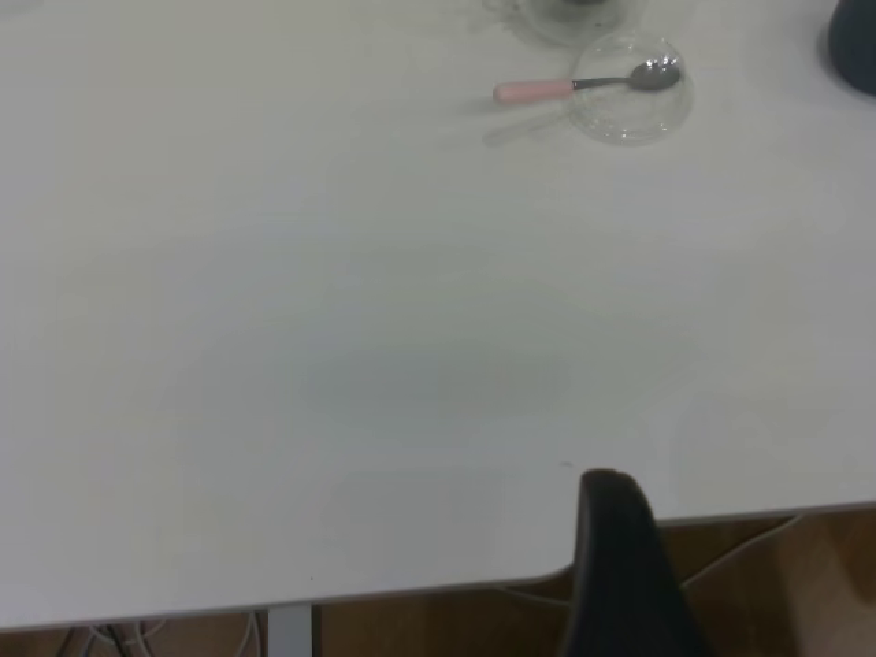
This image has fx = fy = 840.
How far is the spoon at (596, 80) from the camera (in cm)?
59.4
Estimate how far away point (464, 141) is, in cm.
58.3
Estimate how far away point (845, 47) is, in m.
0.57
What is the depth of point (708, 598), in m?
1.39
